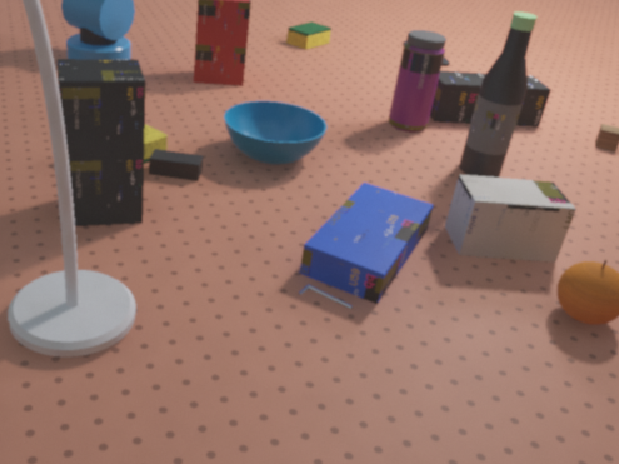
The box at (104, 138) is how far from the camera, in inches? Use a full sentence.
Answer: Relative to the camera, the box at (104, 138) sits at a depth of 28.9 inches.
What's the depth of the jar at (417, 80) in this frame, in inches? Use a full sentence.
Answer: The estimated depth of the jar at (417, 80) from the camera is 43.3 inches.
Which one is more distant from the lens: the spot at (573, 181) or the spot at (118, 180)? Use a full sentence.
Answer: Checking the spot at (573, 181) against the spot at (118, 180), the farther from the camera turns out to be the spot at (573, 181).
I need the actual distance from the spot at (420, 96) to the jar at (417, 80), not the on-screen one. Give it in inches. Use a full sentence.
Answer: The jar at (417, 80) lies at a distance from the spot at (420, 96) of about 1.1 inches.
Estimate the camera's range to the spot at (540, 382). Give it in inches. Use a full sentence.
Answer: From the look of it, the spot at (540, 382) is 26.7 inches from the camera.
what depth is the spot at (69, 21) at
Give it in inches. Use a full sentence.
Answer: The picture puts the spot at (69, 21) at a depth of 48.1 inches.
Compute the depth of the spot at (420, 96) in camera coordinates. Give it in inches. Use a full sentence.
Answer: The picture puts the spot at (420, 96) at a depth of 43.9 inches.
